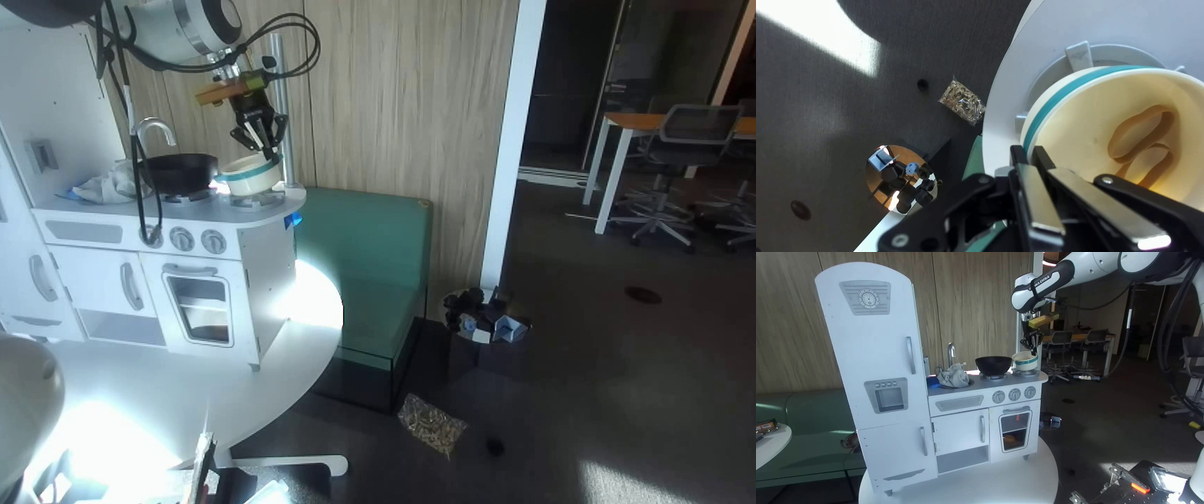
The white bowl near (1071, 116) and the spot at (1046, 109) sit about 3.8 centimeters from each other.
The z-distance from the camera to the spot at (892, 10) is 148.8 centimeters.
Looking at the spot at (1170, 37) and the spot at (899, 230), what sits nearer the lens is the spot at (899, 230).
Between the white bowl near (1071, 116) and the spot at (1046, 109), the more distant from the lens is the white bowl near (1071, 116).
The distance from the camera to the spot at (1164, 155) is 18.0 centimeters.
